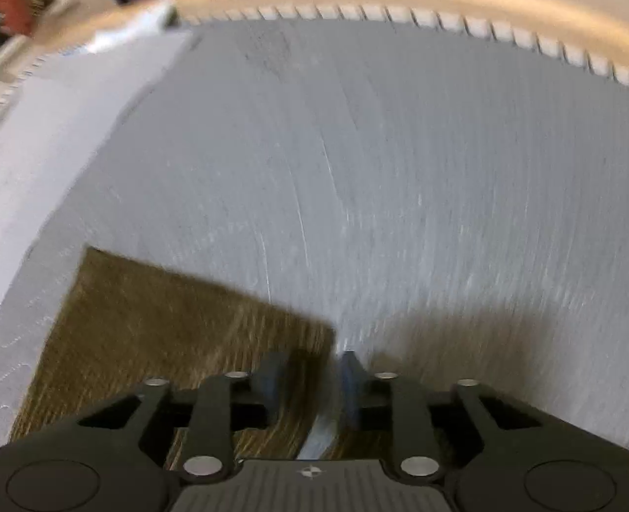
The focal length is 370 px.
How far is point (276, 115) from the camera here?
319 millimetres

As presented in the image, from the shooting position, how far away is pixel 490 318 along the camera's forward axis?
0.18 meters

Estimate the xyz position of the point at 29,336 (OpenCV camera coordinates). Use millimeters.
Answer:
(-267, 72, 264)

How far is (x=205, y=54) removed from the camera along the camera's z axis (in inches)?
17.26

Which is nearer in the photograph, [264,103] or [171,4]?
[264,103]

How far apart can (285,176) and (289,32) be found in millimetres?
268

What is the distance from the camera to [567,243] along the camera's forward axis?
194mm

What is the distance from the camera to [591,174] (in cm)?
21.2

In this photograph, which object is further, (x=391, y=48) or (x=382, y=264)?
(x=391, y=48)

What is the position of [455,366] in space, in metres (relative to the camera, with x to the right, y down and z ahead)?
(0.073, 0.057, 0.177)

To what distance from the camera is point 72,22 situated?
82.7 centimetres

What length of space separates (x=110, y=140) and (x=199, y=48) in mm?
193

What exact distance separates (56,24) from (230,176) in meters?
1.13

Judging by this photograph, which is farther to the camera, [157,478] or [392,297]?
[392,297]

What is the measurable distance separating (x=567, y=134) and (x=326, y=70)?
0.24 metres

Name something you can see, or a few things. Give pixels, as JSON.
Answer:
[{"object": "pants", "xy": [178, 316]}]

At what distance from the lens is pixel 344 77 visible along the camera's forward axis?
32.8cm

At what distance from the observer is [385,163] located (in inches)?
10.19
